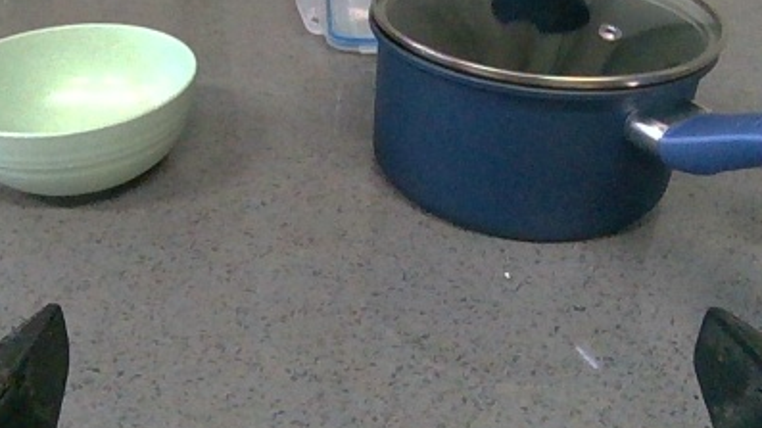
What advance is still needed to bring the fingertips level with the green bowl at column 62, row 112 in metres? Just the number.
0.321
Is the green bowl leftward or rightward of the gripper?
left
